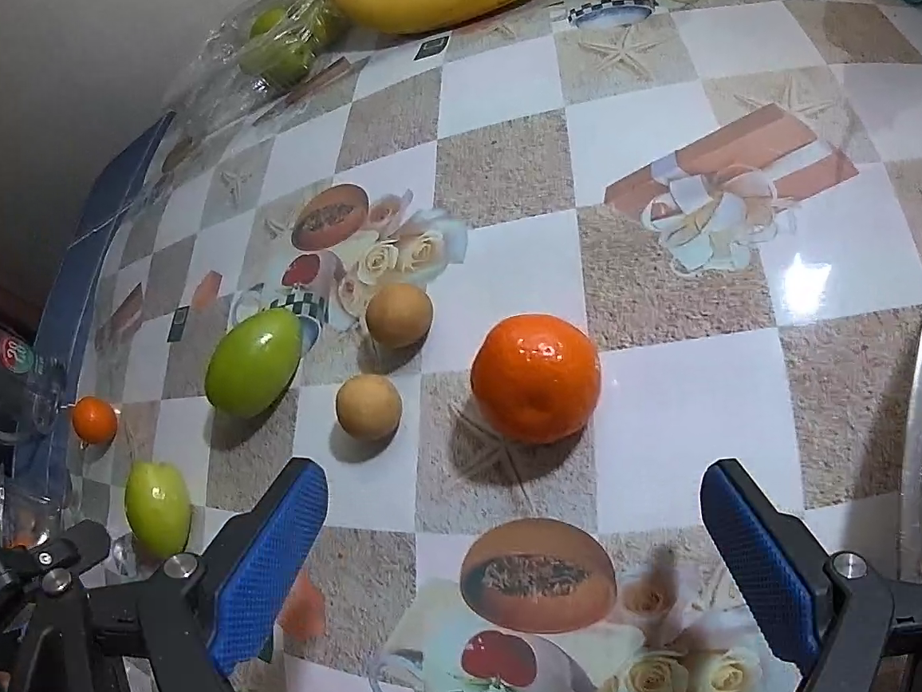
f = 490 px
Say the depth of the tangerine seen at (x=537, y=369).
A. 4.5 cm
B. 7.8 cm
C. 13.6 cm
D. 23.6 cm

C. 13.6 cm

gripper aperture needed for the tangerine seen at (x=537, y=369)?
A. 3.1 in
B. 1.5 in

B. 1.5 in

